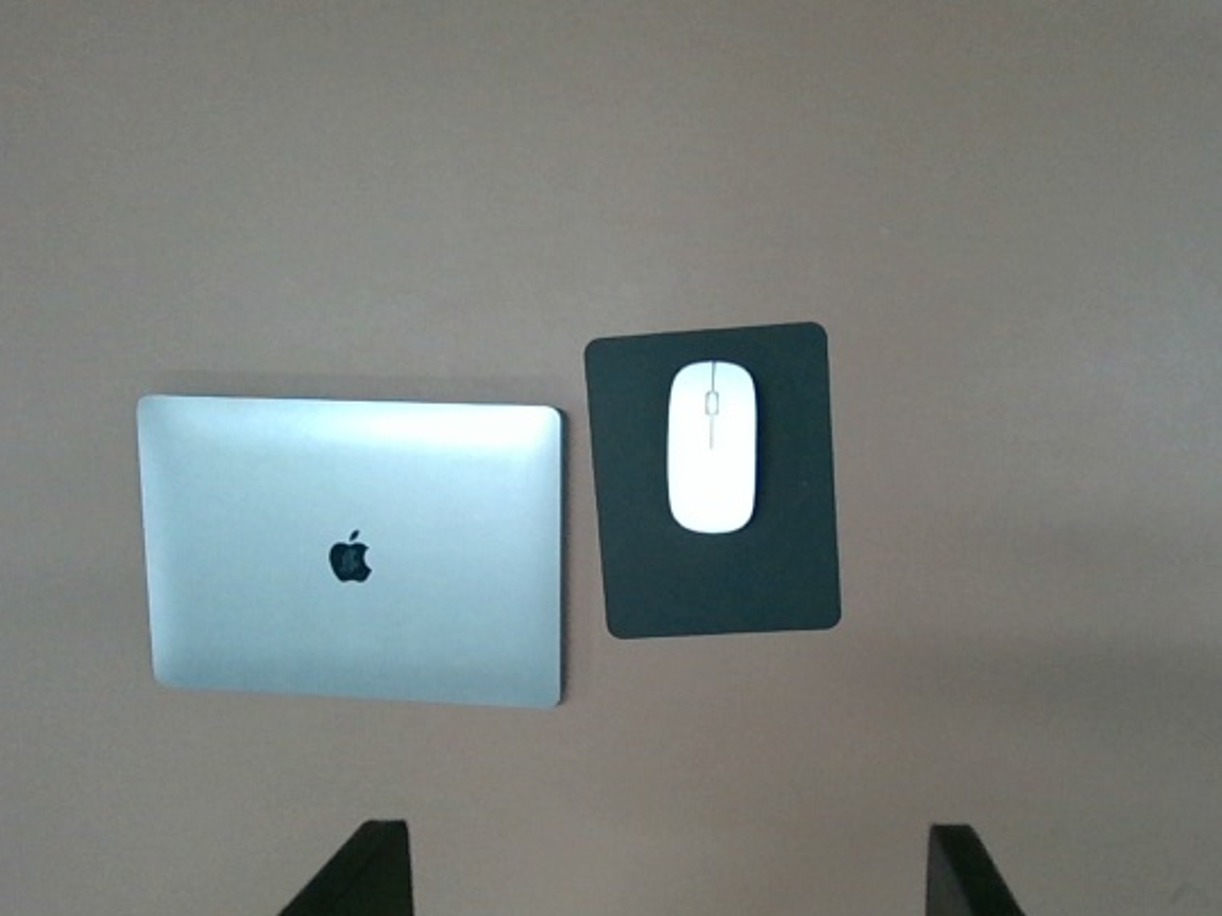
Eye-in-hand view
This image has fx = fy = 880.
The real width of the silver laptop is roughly 211 millimetres.
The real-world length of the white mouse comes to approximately 115 millimetres.
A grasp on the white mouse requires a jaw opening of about 57 millimetres.
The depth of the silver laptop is 620 millimetres.
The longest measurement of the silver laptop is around 307 millimetres.
